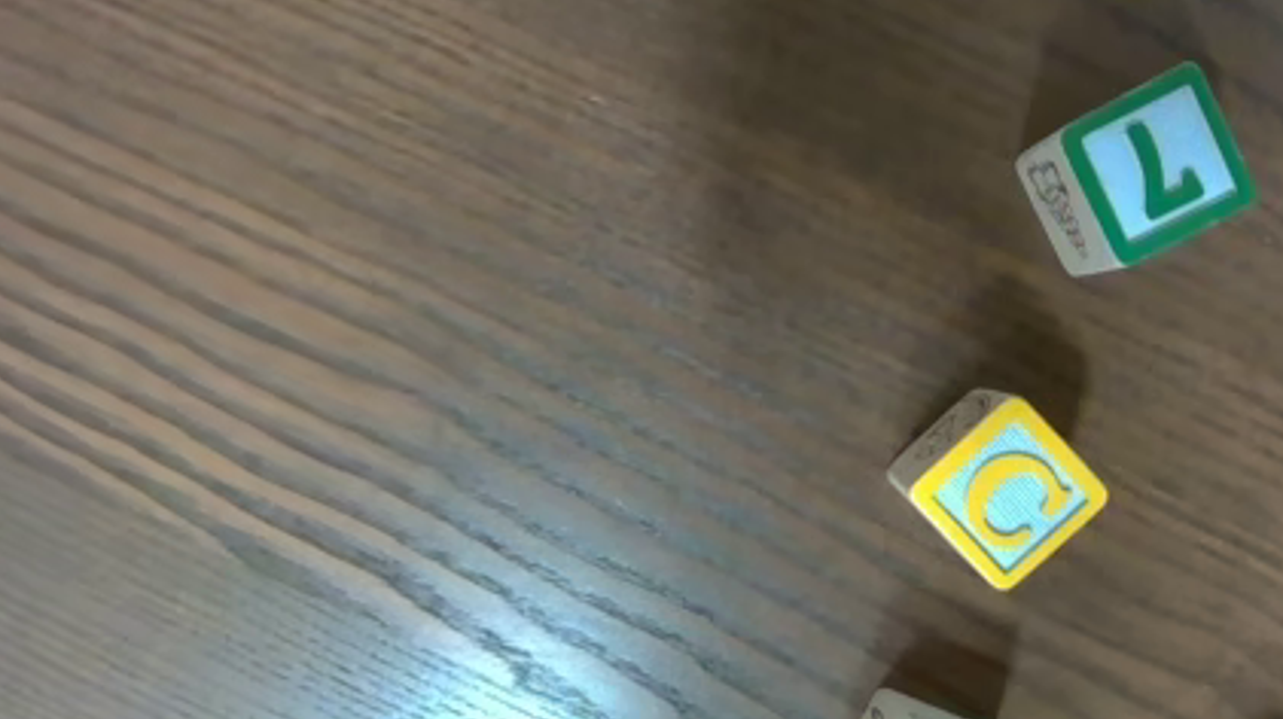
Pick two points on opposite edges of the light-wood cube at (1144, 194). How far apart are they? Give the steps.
Actual size ~ 2.9 cm
Edges: (1101, 108), (1169, 244)
Size in pixels = sqrt((1169 - 1101)**2 + (244 - 108)**2) = 152 px
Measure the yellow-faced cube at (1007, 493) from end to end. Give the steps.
Actual size ~ 3.4 cm
Edges: (941, 421), (1057, 547)
Size in pixels = sqrt((1057 - 941)**2 + (547 - 421)**2) = 171 px
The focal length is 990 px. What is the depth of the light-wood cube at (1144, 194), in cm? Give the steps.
Depth = focal length * actual size / size in pixels = 990 * 2.9 / 152 = 18.9 cm
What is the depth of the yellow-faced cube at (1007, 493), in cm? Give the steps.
Depth = focal length * actual size / size in pixels = 990 * 3.4 / 171 = 19.7 cm
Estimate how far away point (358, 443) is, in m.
0.235
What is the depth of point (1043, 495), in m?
0.198
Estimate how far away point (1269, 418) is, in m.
0.222
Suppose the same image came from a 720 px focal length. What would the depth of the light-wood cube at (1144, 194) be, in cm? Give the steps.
Depth = focal length * actual size / size in pixels = 720 * 2.9 / 152 = 13.7 cm
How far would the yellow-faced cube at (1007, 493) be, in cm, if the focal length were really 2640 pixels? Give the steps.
Depth = focal length * actual size / size in pixels = 2640 * 3.4 / 171 = 52.5 cm
